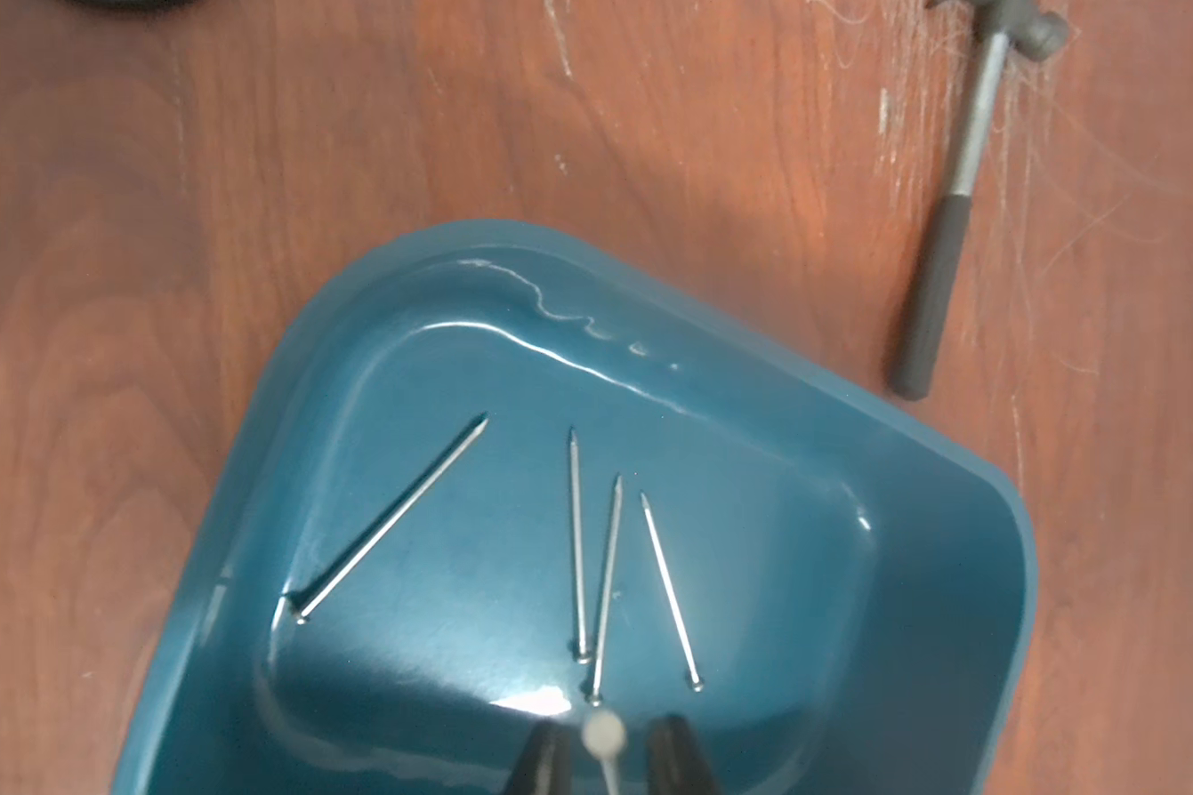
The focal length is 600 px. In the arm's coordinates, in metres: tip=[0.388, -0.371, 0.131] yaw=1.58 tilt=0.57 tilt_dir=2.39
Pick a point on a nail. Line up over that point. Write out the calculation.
Nail: pixel (695, 680)
Where the gripper would land: (484, 530)
Error right in the image ≈ 0.077 m
Error up in the image ≈ -0.063 m
Image right, in the arm's axes = (cos(yaw), sin(yaw)) = (cos(1.58), sin(1.58)) = (-0.009, 1.000)
Image up, in the arm's axes = (-sin(yaw), cos(yaw)) = (-1.000, -0.009)
Move = error right · image right + error up · image up = 0.077 · (-0.009, 1.000) + (-0.063) · (-1.000, -0.009) = (0.062, 0.078) m
Target = tip + move = (0.388, -0.371) + (0.062, 0.078) = (0.450, -0.293) m
Length of the move = √(0.062² + 0.078²) = 0.100 m
Lined up before moving (within 0.02 m)? 0.100 ≥ 0.02, so no
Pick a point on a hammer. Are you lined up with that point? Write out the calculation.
Hammer: pixel (1010, 20)
Where the gripper would land: (484, 530)
Error right in the image ≈ 0.221 m
Error up in the image ≈ 0.183 m
Image right, in the arm's axes = (cos(yaw), sin(yaw)) = (cos(1.58), sin(1.58)) = (-0.009, 1.000)
Image up, in the arm's axes = (-sin(yaw), cos(yaw)) = (-1.000, -0.009)
Move = error right · image right + error up · image up = 0.221 · (-0.009, 1.000) + 0.183 · (-1.000, -0.009) = (-0.185, 0.219) m
Target = tip + move = (0.388, -0.371) + (-0.185, 0.219) = (0.203, -0.152) m
Length of the move = √((-0.185)² + 0.219²) = 0.287 m
Lined up (within 0.02 m)? 0.287 ≥ 0.02, so no
